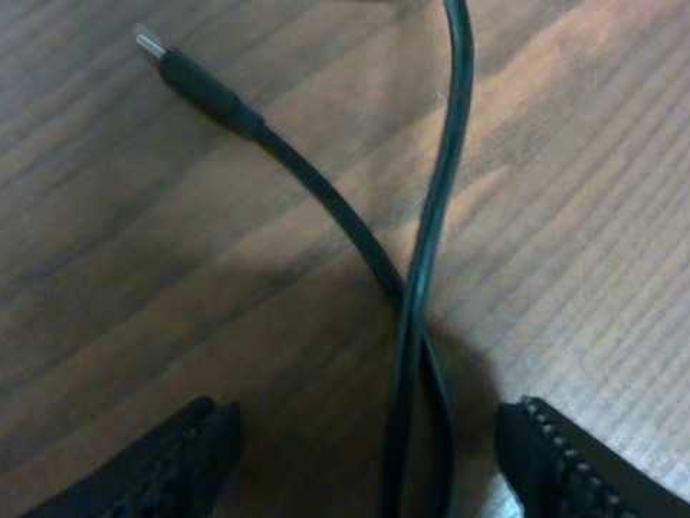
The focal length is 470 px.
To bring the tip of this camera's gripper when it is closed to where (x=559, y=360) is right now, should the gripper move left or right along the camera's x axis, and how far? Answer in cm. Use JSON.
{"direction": "right", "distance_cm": 4.4}

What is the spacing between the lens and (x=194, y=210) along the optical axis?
0.357 ft

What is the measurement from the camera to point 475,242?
10.8cm

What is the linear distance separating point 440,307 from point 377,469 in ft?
0.12

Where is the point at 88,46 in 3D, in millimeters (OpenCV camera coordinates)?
(-62, -52, 116)

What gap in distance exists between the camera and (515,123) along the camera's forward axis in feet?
0.37

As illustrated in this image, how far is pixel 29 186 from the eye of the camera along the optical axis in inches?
4.32

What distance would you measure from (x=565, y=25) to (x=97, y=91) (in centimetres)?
11.9

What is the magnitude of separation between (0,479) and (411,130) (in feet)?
0.38

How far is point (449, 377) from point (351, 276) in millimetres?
31

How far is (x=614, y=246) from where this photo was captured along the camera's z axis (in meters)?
0.11

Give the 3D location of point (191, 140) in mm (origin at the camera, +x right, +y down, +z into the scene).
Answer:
(-36, -28, 112)

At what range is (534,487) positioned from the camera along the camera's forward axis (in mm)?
85

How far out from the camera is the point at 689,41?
118mm

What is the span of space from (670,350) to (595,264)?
0.03 m

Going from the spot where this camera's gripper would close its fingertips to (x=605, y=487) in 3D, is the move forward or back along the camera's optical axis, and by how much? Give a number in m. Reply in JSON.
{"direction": "back", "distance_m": 0.033}

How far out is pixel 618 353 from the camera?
103mm

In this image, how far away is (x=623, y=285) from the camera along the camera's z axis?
10.6 cm

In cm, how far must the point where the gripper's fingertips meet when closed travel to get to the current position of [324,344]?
1.9

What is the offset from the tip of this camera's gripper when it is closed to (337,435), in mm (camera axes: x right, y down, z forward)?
(-6, 4, 5)

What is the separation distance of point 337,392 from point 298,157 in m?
0.05

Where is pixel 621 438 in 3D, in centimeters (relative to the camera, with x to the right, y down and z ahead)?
(6.2, 4.0, 10.0)
